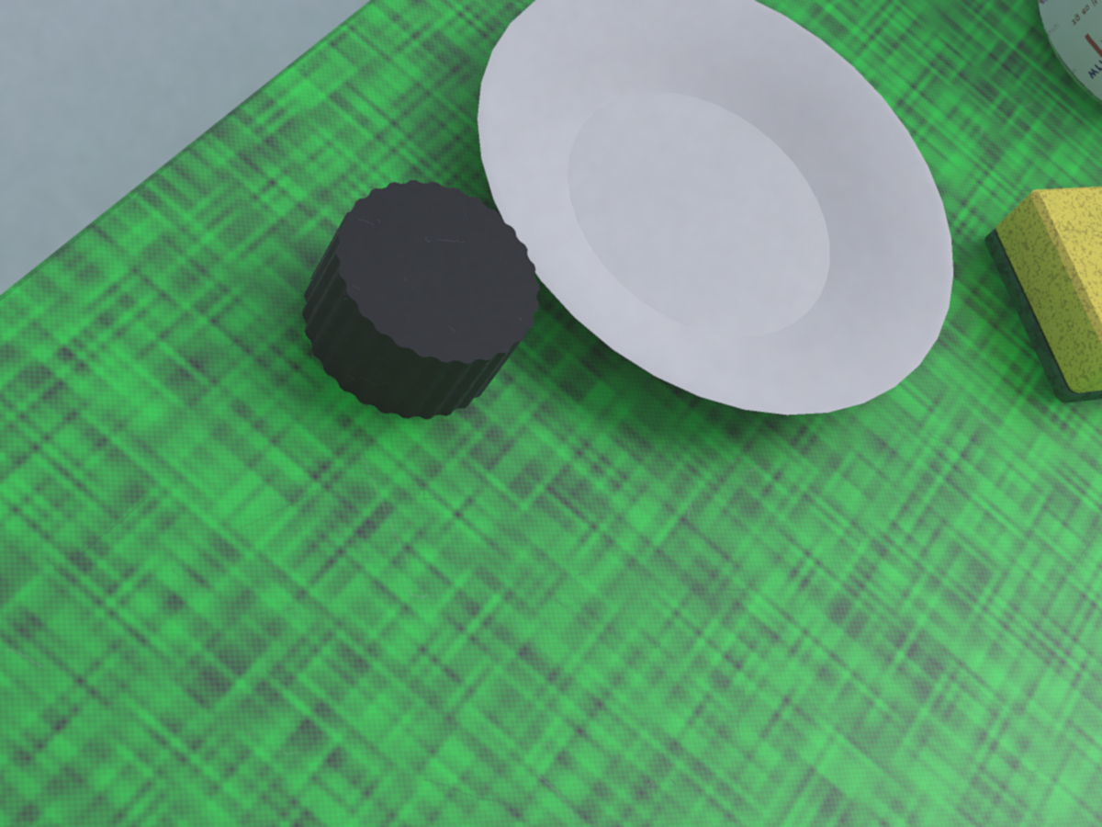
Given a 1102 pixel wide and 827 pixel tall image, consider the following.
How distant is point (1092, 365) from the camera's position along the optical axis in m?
0.627

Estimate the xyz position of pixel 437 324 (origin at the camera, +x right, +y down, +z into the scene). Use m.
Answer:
(-0.030, -0.023, 0.519)

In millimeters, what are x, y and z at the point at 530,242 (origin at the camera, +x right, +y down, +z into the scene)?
(-6, -49, 562)

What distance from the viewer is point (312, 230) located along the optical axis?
0.557m

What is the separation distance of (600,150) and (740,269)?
2.26 inches

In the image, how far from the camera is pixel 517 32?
0.599 m

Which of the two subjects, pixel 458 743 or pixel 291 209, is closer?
pixel 458 743

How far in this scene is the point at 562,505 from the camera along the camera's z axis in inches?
21.46

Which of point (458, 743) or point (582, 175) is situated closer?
point (458, 743)

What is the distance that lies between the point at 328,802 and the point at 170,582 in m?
0.067

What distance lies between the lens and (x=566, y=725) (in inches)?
20.15

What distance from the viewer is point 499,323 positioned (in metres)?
0.527

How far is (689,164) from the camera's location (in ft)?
2.045

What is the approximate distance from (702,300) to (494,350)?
0.323ft

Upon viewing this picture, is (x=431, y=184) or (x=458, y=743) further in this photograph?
(x=431, y=184)

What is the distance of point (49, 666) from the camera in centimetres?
46.4

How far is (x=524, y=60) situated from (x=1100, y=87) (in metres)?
0.240
